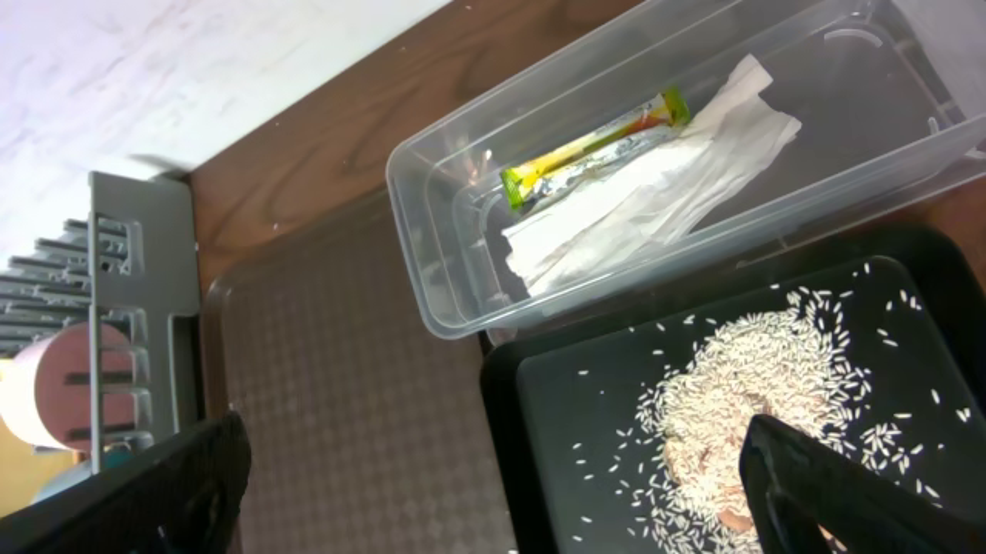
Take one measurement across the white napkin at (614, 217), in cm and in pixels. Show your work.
True size ≈ 19.2 cm
Edges: (525, 281), (768, 107)
Size in the image = sqrt((768 - 525)^2 + (281 - 107)^2) = 299 px
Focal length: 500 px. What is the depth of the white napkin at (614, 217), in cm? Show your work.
Depth = focal length * true size / size in the image = 500 * 19.2 / 299 = 32.1 cm
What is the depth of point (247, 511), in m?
0.454
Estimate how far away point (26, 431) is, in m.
0.416
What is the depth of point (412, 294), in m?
0.416
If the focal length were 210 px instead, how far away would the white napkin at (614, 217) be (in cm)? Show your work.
Depth = focal length * true size / size in the image = 210 * 19.2 / 299 = 13.5 cm
